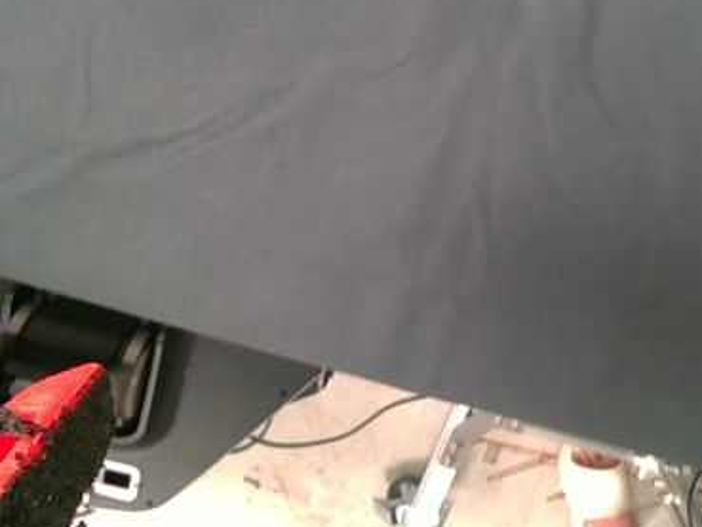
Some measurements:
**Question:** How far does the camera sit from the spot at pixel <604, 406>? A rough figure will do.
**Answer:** 33cm

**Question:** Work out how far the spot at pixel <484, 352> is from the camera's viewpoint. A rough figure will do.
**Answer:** 32cm

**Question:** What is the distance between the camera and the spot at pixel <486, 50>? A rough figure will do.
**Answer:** 28cm

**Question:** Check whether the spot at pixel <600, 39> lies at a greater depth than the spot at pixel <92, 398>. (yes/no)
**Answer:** yes

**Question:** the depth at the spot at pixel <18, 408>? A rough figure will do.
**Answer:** 9cm

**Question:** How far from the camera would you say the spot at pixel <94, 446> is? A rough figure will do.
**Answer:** 10cm

